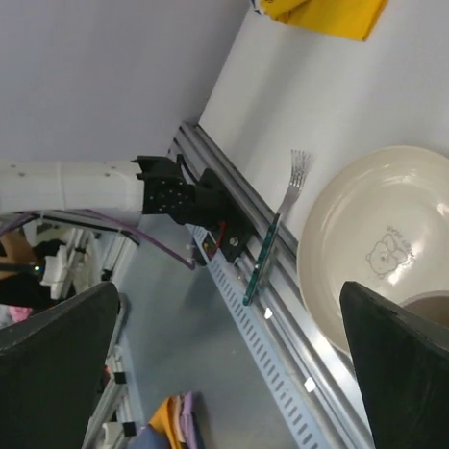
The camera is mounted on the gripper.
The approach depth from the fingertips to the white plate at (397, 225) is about 156 millimeters.
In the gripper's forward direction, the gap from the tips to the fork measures 309 millimeters.
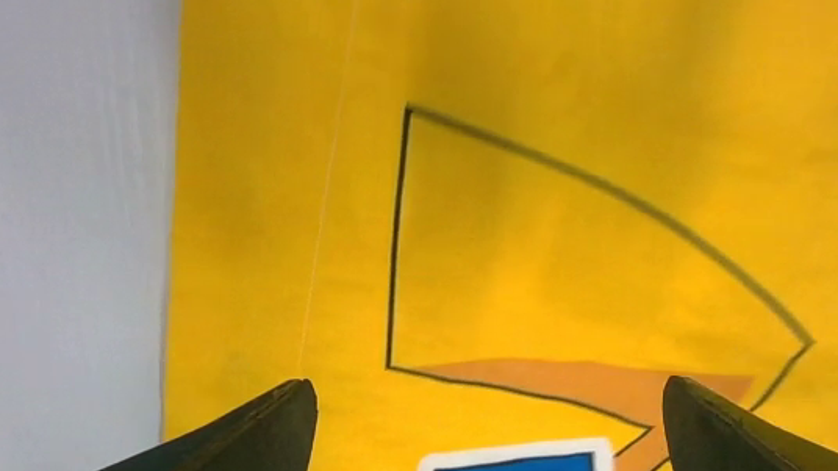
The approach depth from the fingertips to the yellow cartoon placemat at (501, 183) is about 66 millimeters.
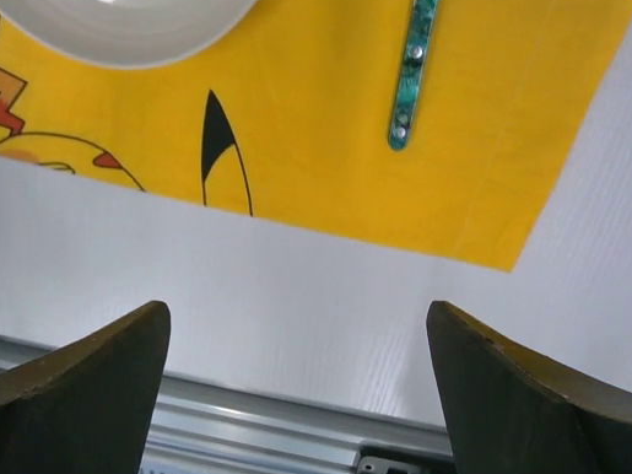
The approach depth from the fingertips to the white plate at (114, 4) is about 201 millimeters.
